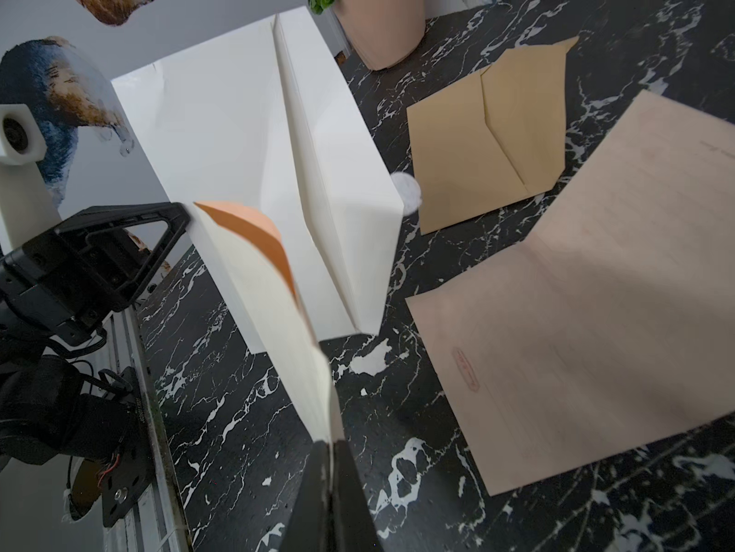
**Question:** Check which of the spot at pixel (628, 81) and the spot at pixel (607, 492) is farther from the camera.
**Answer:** the spot at pixel (628, 81)

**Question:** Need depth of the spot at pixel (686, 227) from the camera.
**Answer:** about 6.8 inches

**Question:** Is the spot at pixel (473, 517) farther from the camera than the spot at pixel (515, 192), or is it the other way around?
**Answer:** the spot at pixel (515, 192)

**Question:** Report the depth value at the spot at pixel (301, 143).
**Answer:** about 7.0 inches

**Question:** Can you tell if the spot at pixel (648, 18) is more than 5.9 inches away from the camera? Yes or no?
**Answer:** yes

